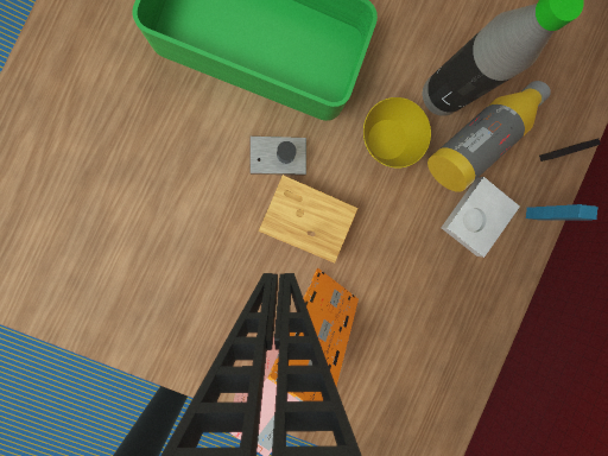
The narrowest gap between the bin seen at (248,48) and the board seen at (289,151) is 3.2cm.
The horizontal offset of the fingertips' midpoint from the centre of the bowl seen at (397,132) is 20.2cm.
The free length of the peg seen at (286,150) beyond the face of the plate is 2.0cm.
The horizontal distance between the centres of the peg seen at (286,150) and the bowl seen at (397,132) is 13.7cm.
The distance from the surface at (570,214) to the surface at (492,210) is 8.1cm.
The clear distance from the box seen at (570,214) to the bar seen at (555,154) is 6.7cm.
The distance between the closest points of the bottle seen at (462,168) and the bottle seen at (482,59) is 1.9cm.
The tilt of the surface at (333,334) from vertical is 41 degrees.
